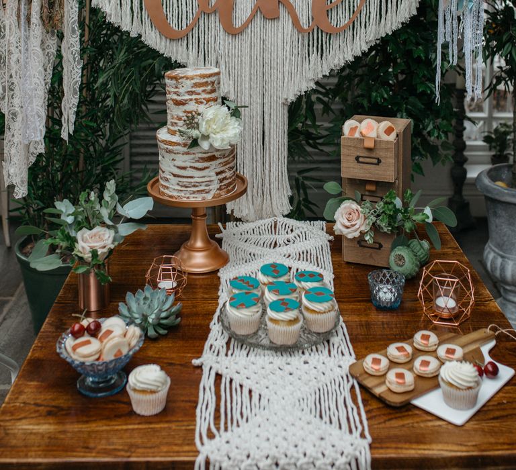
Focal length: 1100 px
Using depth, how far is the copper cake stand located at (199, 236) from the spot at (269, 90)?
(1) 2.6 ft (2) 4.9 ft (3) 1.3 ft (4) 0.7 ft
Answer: 3
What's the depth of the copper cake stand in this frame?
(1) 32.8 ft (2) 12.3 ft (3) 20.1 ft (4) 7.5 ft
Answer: 4
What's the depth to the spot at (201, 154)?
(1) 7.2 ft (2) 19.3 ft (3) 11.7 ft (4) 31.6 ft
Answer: 1
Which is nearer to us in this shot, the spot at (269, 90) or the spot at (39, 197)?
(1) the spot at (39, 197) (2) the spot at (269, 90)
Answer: 2
